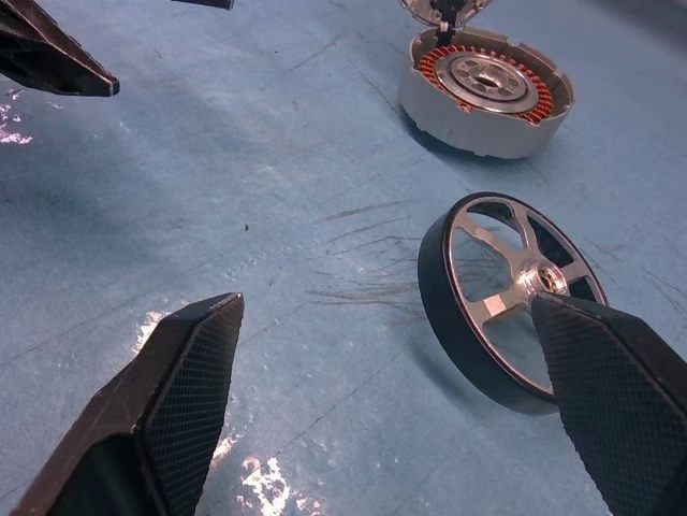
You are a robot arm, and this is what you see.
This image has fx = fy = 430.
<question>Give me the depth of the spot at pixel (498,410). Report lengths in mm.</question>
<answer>About 161mm.</answer>
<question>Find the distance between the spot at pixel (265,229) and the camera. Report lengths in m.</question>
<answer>About 0.191m.</answer>
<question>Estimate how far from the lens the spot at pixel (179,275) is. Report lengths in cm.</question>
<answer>About 16.9cm.</answer>
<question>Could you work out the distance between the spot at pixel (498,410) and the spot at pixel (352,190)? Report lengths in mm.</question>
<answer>About 120mm.</answer>
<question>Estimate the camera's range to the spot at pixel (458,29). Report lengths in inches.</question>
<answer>About 10.3in.</answer>
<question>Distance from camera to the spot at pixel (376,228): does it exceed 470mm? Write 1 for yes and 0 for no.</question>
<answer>0</answer>
